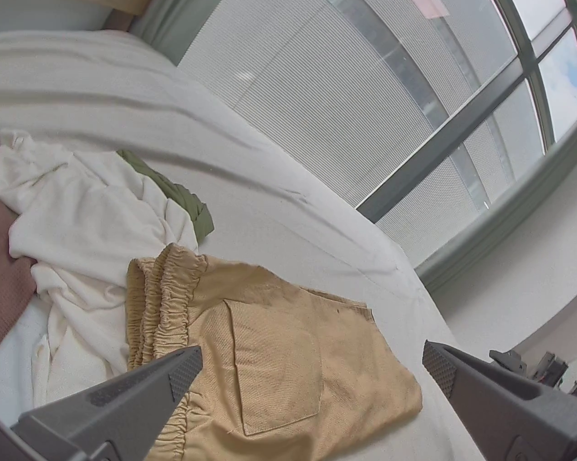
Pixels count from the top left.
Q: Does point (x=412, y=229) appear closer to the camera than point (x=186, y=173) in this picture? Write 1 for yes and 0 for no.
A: 0
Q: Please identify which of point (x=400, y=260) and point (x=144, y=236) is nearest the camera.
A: point (x=144, y=236)
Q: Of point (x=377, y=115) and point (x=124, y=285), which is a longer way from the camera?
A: point (x=377, y=115)
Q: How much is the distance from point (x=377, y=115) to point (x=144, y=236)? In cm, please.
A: 129.4 centimeters
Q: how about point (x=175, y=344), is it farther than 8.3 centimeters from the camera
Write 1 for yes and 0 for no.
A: 1
